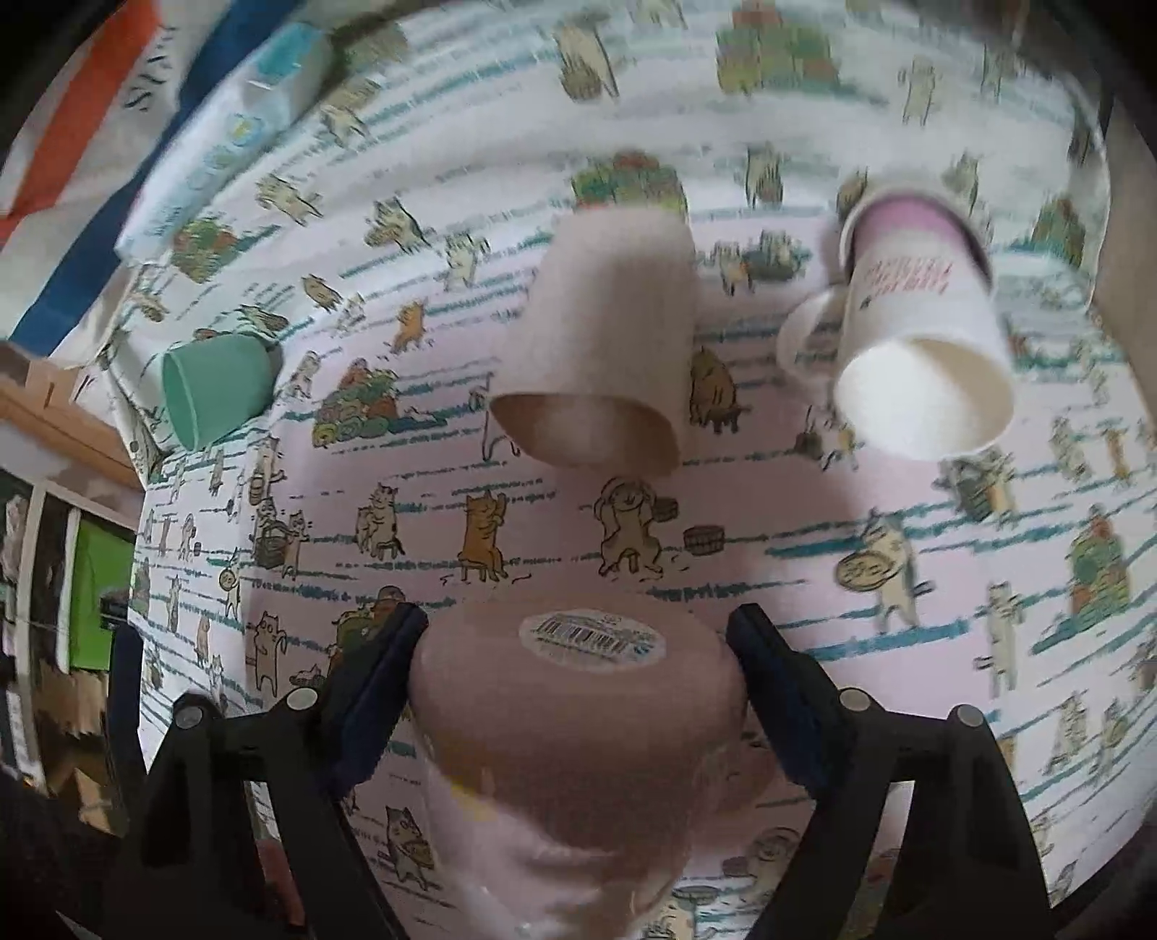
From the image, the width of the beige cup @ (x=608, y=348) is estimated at 2.8 inches.
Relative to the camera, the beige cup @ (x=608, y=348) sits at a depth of 5.5 inches.
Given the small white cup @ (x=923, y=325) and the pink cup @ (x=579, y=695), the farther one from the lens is the small white cup.
